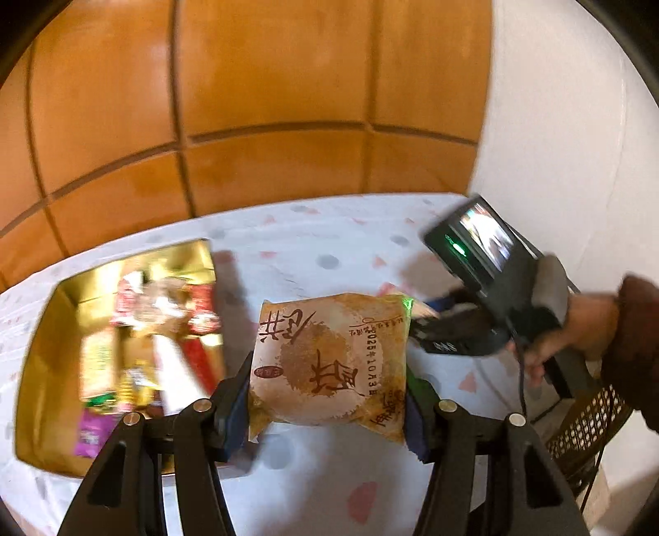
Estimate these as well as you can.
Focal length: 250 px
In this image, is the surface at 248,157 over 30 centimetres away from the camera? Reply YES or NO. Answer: YES.
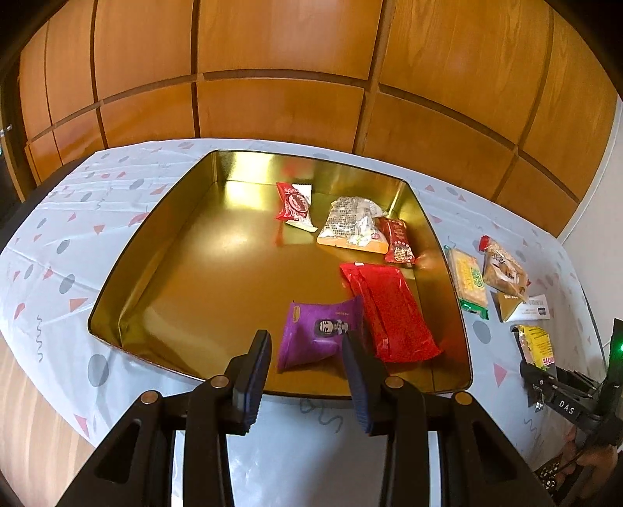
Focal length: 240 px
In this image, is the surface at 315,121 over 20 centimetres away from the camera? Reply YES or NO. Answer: YES.
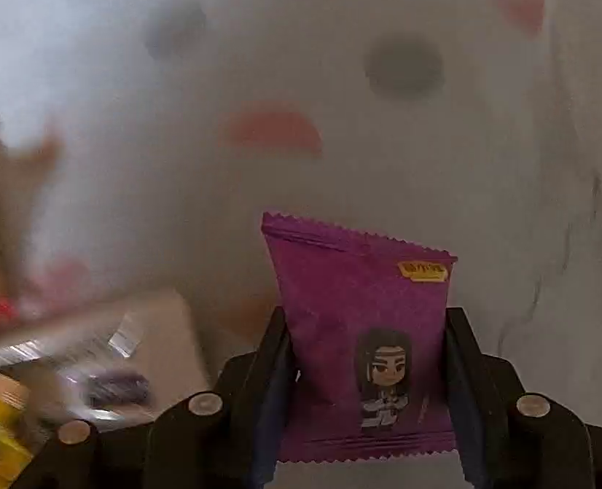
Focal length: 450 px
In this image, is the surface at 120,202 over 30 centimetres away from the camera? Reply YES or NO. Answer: NO.
